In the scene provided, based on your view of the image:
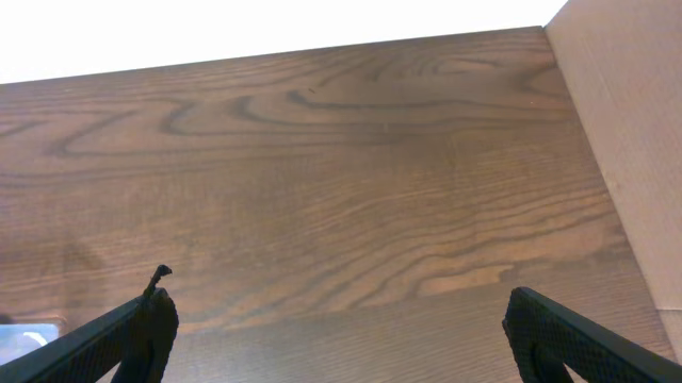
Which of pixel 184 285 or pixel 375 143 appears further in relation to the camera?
pixel 375 143

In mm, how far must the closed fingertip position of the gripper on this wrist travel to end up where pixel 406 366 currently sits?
329

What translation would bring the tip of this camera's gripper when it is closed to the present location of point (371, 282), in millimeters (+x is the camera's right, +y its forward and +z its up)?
(39, 304, -72)

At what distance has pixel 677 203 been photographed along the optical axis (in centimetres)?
36.4

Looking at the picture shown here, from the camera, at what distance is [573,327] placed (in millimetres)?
70

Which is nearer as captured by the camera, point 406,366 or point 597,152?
point 406,366

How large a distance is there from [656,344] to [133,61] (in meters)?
0.720

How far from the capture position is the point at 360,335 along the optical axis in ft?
1.252

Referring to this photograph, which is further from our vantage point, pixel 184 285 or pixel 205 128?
pixel 205 128

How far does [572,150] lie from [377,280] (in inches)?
12.37

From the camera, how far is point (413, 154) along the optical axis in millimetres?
446

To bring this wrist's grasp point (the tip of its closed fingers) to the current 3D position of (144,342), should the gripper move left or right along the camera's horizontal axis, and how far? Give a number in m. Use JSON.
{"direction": "left", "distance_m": 0.046}

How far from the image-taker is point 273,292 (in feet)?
1.286

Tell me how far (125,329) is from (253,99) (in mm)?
422

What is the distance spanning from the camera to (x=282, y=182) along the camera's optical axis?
0.430 meters

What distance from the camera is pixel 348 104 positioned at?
1.522 feet

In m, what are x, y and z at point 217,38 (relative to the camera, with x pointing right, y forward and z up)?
(-0.153, 0.437, 0.192)

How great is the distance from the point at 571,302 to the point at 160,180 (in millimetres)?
513

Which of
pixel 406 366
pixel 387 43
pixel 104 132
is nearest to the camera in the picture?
pixel 406 366

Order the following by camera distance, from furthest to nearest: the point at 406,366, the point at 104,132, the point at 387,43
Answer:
1. the point at 387,43
2. the point at 104,132
3. the point at 406,366

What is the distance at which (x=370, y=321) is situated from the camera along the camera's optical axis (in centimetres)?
38.6

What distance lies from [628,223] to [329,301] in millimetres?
377

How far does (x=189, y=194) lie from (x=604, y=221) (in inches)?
20.35

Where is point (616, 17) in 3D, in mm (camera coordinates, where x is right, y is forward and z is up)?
(325, 400, 201)

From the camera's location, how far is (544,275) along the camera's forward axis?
40.7cm

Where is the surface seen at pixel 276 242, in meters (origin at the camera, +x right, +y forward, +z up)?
(-0.072, 0.408, -0.062)

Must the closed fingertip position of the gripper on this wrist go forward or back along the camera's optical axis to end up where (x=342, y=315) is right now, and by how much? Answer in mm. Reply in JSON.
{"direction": "forward", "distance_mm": 292}
